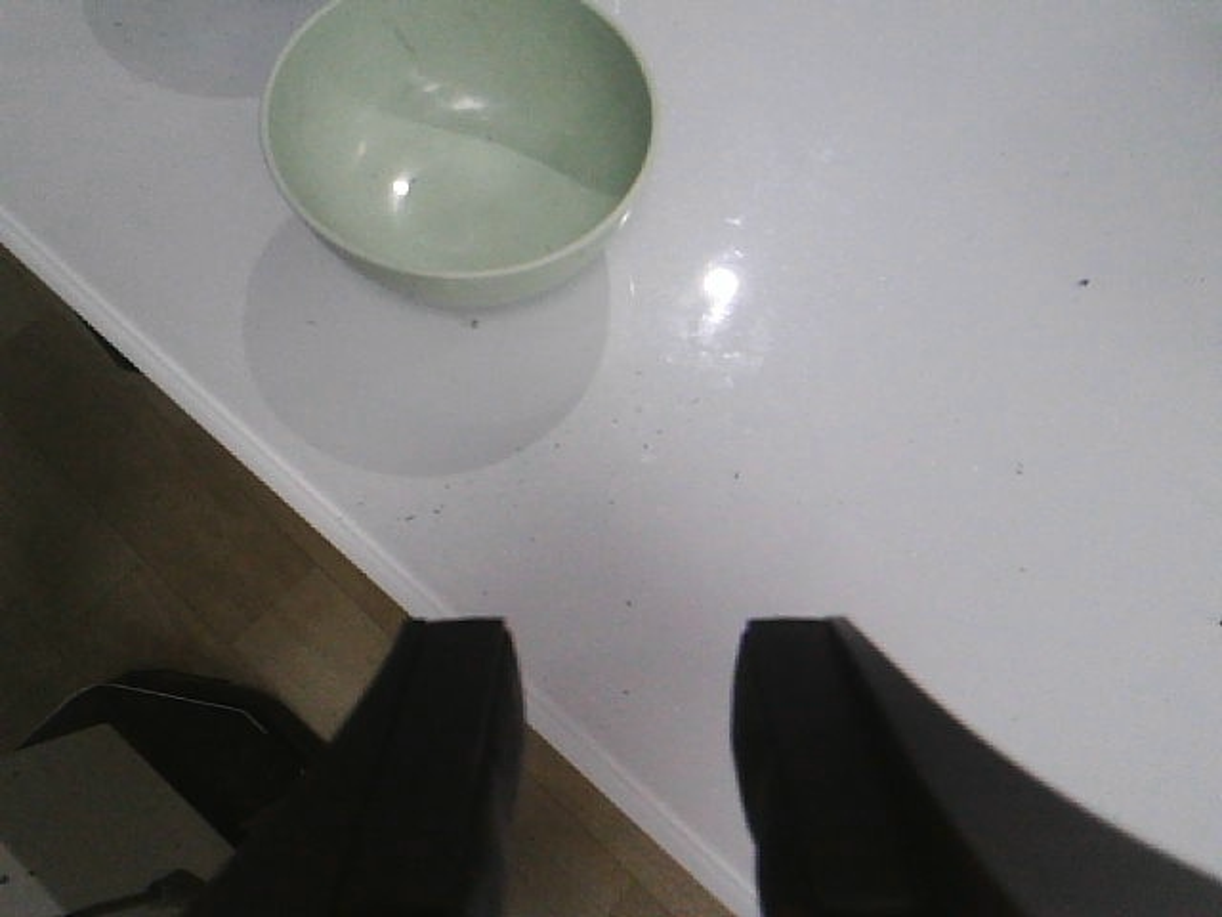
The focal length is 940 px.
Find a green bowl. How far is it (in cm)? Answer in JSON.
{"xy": [461, 142], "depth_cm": 37.4}
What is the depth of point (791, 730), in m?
0.09
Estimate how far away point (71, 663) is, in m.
1.02
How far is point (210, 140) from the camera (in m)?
0.38
